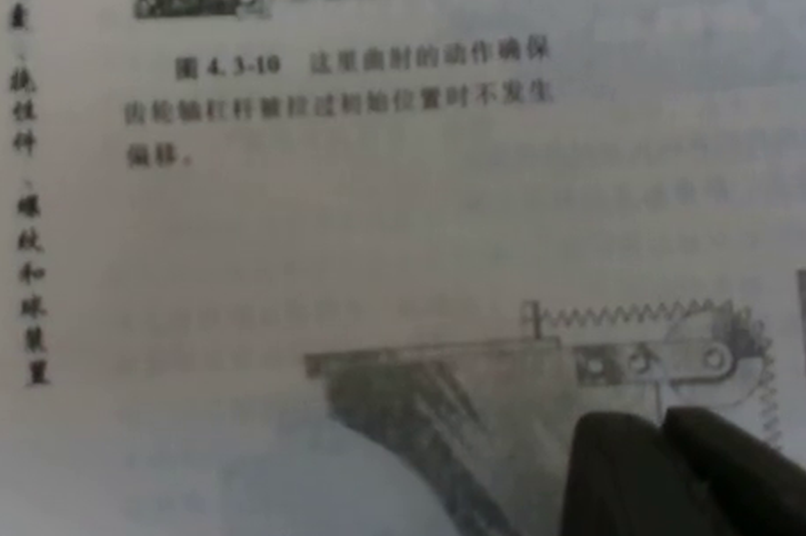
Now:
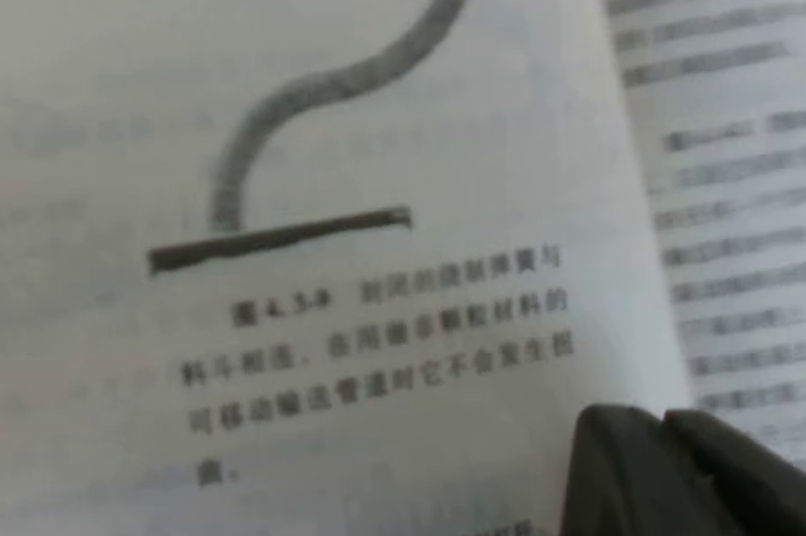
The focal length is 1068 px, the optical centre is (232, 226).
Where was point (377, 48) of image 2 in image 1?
out of view
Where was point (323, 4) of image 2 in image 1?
out of view
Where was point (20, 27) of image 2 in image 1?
out of view
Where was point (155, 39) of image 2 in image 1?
out of view
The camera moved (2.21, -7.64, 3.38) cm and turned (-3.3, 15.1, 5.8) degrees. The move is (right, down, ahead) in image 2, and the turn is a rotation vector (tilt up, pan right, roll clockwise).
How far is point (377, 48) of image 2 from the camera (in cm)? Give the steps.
In image 1: out of view, so can't triangulate
Depth by eye ~ 13.1 cm
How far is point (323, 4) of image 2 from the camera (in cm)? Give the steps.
In image 1: out of view, so can't triangulate
Depth by eye ~ 13.0 cm
